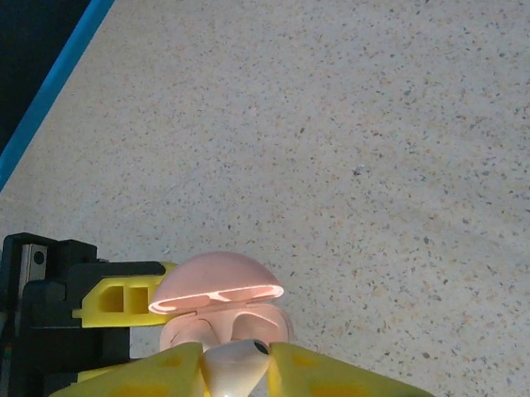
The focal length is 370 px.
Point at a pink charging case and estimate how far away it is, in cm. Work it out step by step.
Position in the image: (216, 293)
Opposite edges: (148, 306), (281, 294)
Size in pixels = √((281 - 148)² + (306 - 294)²) = 134 px
Physical size ≈ 4.7 cm
Distance from the camera = focal length × physical size / size in pixels = 370 × 4.7 / 134 = 13.0 cm
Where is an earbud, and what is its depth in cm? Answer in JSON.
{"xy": [233, 366], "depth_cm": 7.9}
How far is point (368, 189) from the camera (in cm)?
27.7
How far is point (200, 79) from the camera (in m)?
0.40
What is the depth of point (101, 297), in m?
0.15
